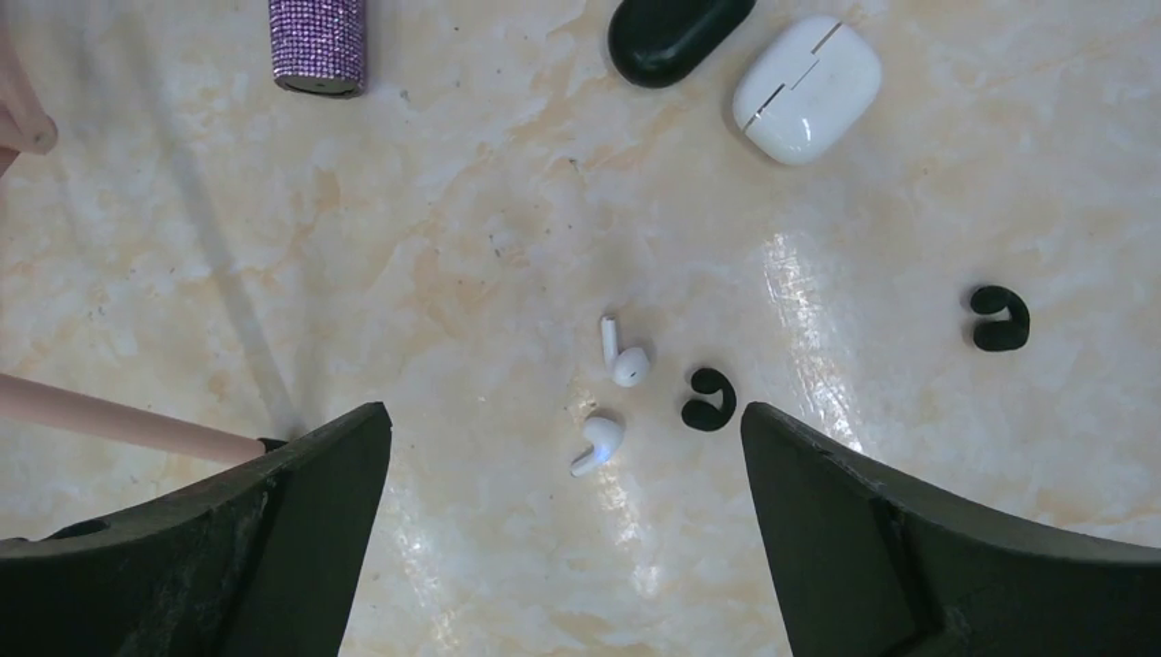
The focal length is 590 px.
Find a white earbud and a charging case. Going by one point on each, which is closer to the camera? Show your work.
White earbud: pixel (626, 363), depth: about 25.6 cm
Charging case: pixel (808, 88), depth: about 22.4 cm
Compare the depths: 22.4 < 25.6
Closer to the camera: charging case
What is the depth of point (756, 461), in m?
0.139
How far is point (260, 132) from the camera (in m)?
0.280
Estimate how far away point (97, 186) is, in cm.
29.4
